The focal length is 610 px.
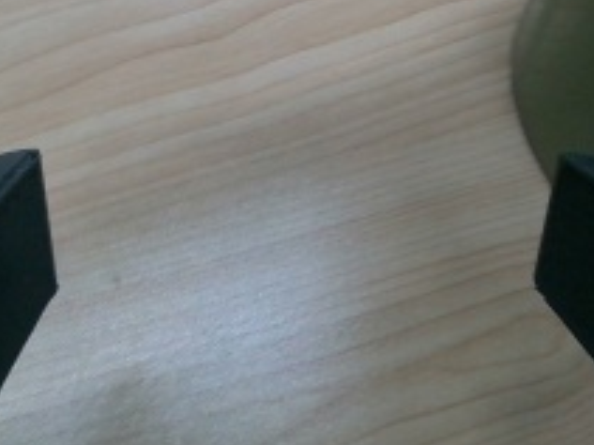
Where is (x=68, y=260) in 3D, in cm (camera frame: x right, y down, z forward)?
(-5.5, 0.9, 14.3)

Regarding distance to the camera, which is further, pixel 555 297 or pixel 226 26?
pixel 226 26

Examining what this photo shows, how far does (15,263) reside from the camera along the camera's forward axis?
86mm

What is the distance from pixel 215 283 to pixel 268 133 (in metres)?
0.046

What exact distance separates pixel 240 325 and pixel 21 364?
49mm

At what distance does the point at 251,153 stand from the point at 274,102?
0.061 feet

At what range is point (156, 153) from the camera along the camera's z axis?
0.160m

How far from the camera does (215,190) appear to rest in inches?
6.12

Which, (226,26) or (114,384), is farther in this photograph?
(226,26)

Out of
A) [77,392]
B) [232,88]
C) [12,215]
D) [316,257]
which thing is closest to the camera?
[12,215]

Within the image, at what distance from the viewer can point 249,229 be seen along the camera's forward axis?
151 millimetres

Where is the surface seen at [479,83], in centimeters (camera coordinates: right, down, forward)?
(5.3, -4.1, 18.0)

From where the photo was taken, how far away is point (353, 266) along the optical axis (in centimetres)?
14.8

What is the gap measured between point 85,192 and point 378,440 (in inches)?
3.58

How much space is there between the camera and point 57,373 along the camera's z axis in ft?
0.426

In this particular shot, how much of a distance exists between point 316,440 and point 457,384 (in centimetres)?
3.3

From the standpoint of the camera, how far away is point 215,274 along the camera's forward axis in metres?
0.144

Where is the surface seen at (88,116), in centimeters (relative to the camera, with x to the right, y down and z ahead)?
(-5.7, -2.9, 16.4)

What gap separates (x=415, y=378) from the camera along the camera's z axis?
13.6 cm

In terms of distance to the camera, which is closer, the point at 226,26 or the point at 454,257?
the point at 454,257

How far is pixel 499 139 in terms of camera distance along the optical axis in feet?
0.560

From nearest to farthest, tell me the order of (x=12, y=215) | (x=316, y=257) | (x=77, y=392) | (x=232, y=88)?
1. (x=12, y=215)
2. (x=77, y=392)
3. (x=316, y=257)
4. (x=232, y=88)

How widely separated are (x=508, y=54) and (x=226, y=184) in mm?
96
